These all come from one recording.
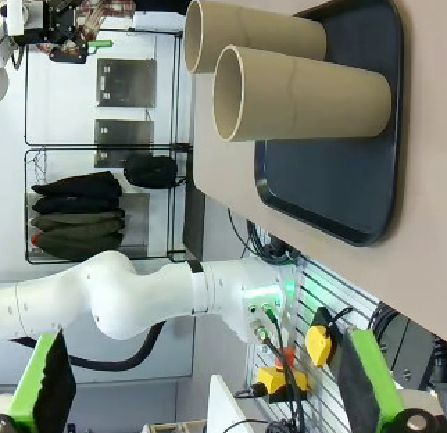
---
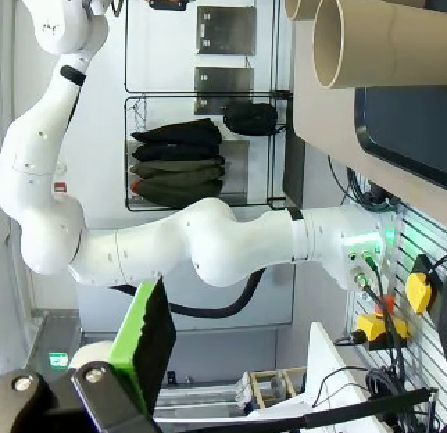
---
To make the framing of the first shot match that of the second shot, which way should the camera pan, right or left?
Left.

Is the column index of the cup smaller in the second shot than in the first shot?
No.

